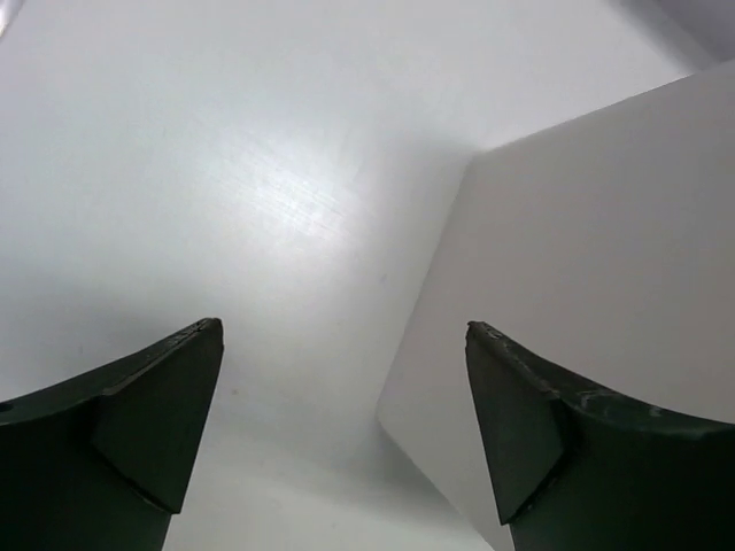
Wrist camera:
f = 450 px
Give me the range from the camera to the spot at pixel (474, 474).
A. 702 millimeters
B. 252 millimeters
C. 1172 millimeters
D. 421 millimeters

B

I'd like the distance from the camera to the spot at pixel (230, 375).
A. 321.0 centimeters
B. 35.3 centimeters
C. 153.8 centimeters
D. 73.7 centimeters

B

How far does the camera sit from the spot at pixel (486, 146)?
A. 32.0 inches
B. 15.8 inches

B

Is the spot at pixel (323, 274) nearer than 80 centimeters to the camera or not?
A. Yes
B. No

A

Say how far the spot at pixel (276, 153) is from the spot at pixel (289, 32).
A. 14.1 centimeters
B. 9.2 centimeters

B

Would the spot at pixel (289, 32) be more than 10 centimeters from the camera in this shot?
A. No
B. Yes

B

